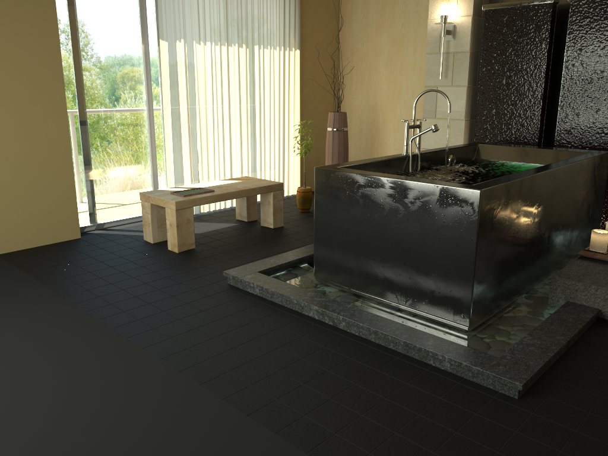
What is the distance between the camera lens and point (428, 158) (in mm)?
3944

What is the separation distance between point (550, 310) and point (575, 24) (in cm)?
257

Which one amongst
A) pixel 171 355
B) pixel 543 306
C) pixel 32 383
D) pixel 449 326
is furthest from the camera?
pixel 543 306

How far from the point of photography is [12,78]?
3.82 meters

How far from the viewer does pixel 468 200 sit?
2.52m

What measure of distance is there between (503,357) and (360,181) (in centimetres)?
119

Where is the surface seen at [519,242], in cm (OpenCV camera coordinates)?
(120, 13, 293)

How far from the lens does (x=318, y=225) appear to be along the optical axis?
3.25 meters

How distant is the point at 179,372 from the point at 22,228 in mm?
2447

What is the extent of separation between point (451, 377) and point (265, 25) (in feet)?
13.8

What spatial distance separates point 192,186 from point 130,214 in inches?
31.5

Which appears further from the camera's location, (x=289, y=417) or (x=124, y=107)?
(x=124, y=107)

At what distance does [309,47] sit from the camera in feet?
19.5

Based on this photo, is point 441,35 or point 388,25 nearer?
point 441,35

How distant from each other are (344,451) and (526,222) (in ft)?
5.84

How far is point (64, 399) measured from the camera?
2120 mm

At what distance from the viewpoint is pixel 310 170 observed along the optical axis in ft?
20.6

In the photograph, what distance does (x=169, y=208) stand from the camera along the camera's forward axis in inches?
156

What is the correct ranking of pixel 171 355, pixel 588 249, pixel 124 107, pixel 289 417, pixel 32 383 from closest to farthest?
pixel 289 417 → pixel 32 383 → pixel 171 355 → pixel 588 249 → pixel 124 107

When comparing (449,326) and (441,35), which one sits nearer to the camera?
(449,326)

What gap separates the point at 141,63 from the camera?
15.4 ft

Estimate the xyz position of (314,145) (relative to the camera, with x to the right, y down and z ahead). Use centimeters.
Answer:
(13, -88, 628)

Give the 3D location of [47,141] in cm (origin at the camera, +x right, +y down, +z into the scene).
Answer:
(-199, -61, 407)
